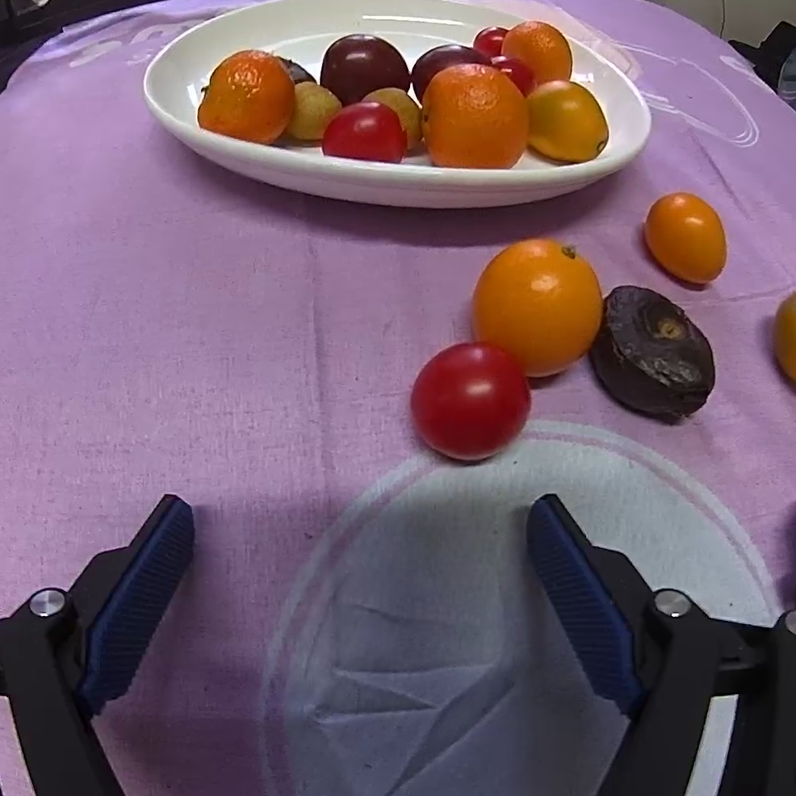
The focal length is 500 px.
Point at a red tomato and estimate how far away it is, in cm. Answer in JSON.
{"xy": [471, 397], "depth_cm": 11.3}
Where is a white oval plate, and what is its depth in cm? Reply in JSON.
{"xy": [296, 29], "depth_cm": 26.5}
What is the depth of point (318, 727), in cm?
9.3
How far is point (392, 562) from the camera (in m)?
0.116
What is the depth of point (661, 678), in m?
0.054
